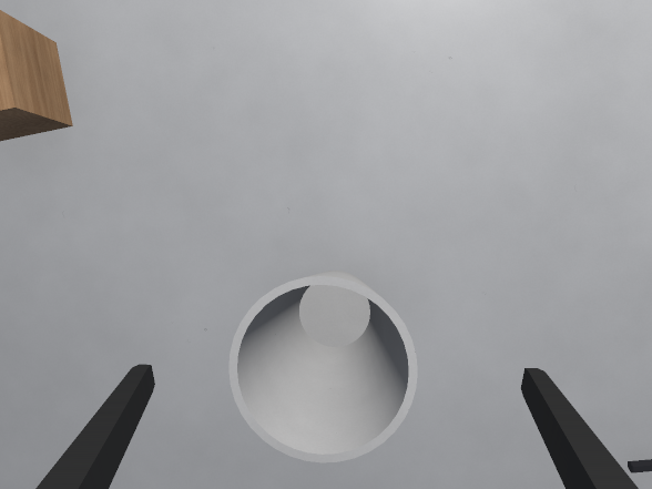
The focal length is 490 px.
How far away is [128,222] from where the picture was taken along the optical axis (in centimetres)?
28.2

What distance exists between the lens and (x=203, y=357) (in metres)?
0.284

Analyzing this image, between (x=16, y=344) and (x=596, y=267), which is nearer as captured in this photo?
(x=596, y=267)

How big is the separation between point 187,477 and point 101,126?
0.210 m

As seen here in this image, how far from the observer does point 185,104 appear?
276mm

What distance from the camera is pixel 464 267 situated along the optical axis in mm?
272

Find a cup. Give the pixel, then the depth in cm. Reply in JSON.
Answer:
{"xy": [323, 368], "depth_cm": 24.4}

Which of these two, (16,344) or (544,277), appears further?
(16,344)

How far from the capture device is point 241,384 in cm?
17.3

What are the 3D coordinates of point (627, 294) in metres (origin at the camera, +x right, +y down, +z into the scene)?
(0.164, 0.027, 0.268)

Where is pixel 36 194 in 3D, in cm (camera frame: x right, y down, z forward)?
(-16.9, -2.9, 28.4)

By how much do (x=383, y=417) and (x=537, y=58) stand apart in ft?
0.677

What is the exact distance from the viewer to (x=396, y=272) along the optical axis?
275mm

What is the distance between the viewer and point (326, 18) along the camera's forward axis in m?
0.269

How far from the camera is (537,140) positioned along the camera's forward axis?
266 millimetres

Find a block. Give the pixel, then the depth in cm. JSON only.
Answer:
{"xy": [11, 79], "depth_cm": 23.4}

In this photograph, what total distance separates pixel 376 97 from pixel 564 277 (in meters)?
0.143

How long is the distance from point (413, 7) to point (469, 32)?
0.110 feet
